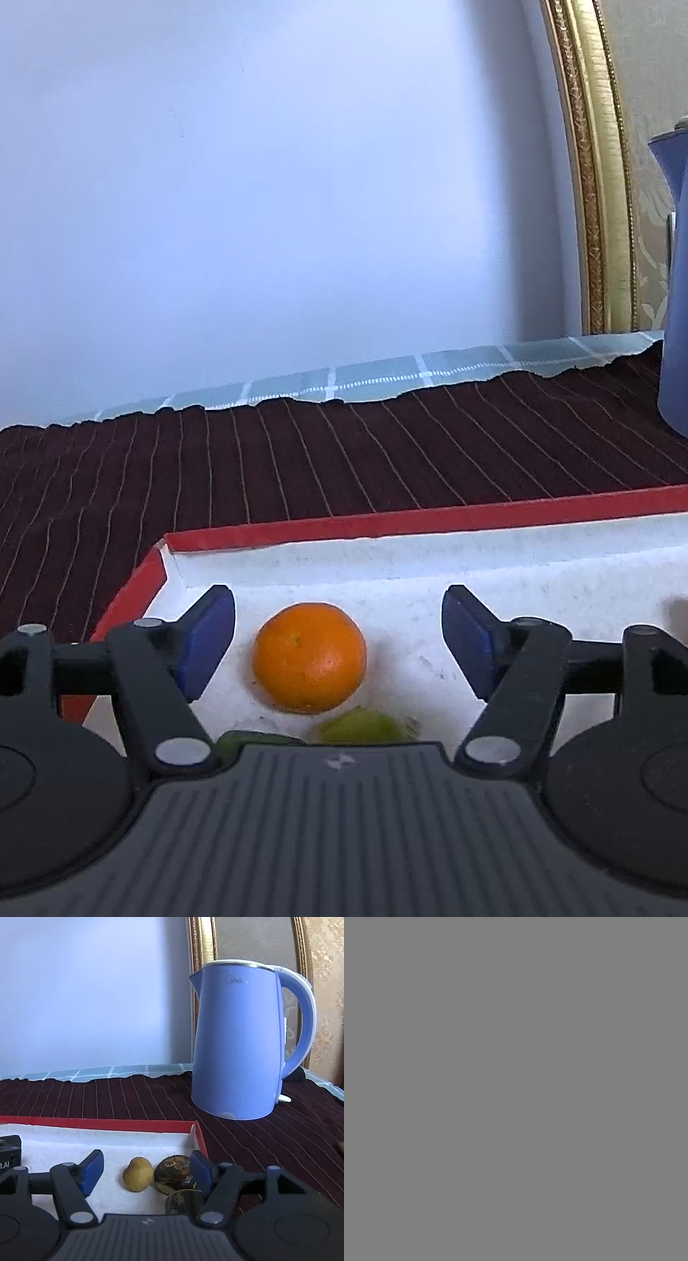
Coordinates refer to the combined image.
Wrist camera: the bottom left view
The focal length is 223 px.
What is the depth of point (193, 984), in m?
0.324
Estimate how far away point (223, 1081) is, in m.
0.309
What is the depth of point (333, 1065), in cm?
63.9
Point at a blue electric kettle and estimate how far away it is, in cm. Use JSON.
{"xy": [241, 1039], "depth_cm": 28.2}
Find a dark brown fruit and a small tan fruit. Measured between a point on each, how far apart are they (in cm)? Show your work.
Dark brown fruit: pixel (175, 1174), depth ≈ 18.6 cm
Small tan fruit: pixel (137, 1174), depth ≈ 18.7 cm
Offset across the image ≈ 3.4 cm
Depth offset = 18.7 − 18.6 = 0.1 cm
Total distance = √(offset across the image² + depth offset²) = √(3.4² + 0.1²) = 3.4 cm
